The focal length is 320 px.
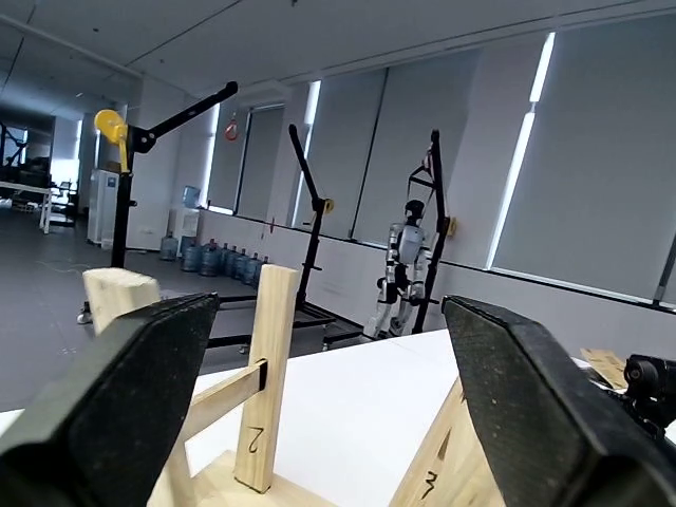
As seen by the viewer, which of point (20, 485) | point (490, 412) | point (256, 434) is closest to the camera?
point (20, 485)

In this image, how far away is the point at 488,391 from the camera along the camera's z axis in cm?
7.3

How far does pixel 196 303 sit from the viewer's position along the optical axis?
87mm

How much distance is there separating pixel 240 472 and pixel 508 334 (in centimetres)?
31.5

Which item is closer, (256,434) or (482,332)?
(482,332)

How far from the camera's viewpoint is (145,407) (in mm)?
63

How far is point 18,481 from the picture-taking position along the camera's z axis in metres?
0.040

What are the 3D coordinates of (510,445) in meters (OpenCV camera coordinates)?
(0.035, 0.034, 0.064)

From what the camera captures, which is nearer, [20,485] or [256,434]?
[20,485]

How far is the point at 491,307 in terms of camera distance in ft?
0.277

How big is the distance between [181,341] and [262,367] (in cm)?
20.7

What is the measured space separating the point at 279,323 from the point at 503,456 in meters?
0.220

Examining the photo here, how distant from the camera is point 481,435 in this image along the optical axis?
0.251 feet

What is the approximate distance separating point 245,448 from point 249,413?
35mm

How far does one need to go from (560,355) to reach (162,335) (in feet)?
0.266

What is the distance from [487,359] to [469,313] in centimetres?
1.4

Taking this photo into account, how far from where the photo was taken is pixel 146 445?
6.3cm

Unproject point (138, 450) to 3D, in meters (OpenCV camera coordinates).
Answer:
(-0.037, 0.033, 0.061)

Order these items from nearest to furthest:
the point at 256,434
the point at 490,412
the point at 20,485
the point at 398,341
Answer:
1. the point at 20,485
2. the point at 490,412
3. the point at 256,434
4. the point at 398,341

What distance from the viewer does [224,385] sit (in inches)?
9.45

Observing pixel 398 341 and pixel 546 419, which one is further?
pixel 398 341

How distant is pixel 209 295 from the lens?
0.098 m

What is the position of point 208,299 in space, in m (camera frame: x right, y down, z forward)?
(-0.038, 0.007, 0.095)
